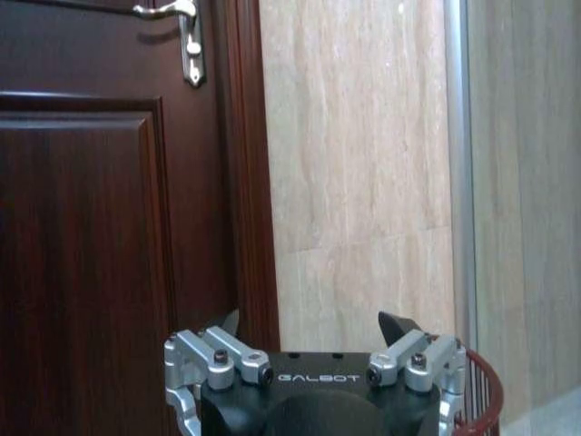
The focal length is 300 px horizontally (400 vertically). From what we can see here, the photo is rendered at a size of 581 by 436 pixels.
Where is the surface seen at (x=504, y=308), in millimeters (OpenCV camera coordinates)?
(596, 191, 847)

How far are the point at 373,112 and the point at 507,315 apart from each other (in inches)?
23.61

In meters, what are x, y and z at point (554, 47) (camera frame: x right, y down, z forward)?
(0.813, -0.404, 0.940)

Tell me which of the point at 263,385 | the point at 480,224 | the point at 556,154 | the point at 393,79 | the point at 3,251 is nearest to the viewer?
the point at 263,385

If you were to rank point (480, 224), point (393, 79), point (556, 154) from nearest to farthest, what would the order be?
1. point (393, 79)
2. point (480, 224)
3. point (556, 154)

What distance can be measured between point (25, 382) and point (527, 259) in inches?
49.52

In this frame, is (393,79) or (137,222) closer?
(137,222)

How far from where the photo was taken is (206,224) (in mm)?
663

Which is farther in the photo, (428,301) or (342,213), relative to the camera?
(428,301)

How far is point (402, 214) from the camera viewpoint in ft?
2.388

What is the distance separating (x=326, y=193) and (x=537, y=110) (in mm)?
759

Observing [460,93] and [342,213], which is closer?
[342,213]

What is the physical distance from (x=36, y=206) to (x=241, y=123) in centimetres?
40.3

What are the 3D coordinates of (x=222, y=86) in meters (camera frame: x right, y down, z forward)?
(-0.148, -0.203, 0.605)

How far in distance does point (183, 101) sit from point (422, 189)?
58.8 cm

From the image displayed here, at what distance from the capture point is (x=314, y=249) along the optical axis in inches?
25.31

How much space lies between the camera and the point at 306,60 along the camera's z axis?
2.077 ft

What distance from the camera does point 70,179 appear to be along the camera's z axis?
575mm

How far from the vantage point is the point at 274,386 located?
129 mm

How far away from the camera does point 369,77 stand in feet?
2.269

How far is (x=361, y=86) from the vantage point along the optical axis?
68.3 centimetres

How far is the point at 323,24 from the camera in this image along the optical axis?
2.123 ft

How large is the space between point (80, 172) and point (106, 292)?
0.186 m
